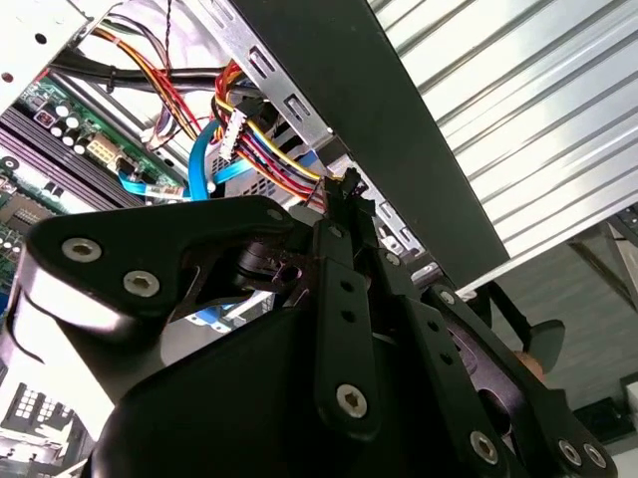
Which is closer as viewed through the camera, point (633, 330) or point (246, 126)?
point (246, 126)

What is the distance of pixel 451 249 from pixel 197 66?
0.226 metres

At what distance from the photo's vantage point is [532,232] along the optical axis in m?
0.474

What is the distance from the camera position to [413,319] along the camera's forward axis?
9.3 centimetres

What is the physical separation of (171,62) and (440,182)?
223 mm

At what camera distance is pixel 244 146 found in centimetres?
15.5

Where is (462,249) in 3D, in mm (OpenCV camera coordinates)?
(80, 7, 218)

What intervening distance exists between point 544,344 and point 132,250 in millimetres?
1046

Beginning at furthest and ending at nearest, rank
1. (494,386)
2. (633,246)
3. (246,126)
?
(633,246) > (246,126) > (494,386)

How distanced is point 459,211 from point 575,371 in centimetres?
268.1

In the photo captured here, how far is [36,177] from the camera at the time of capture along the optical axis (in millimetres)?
318

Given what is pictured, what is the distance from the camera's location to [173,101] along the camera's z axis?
9.38 inches

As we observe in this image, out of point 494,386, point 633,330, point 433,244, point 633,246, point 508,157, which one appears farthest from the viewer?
point 633,330

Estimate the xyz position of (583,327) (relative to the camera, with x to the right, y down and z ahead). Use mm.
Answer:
(1354, 458, 1984)

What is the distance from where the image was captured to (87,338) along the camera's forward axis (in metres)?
0.067

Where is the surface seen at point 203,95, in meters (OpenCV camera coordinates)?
(-0.088, -0.110, 0.305)

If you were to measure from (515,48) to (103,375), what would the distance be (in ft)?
1.244

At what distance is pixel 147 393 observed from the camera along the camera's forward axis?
5.8 cm

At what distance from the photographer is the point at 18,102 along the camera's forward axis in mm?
279

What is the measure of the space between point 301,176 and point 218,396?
4.47 inches

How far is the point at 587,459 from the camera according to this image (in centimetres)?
8.2

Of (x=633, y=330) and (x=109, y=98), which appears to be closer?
(x=109, y=98)

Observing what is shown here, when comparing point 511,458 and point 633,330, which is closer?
point 511,458
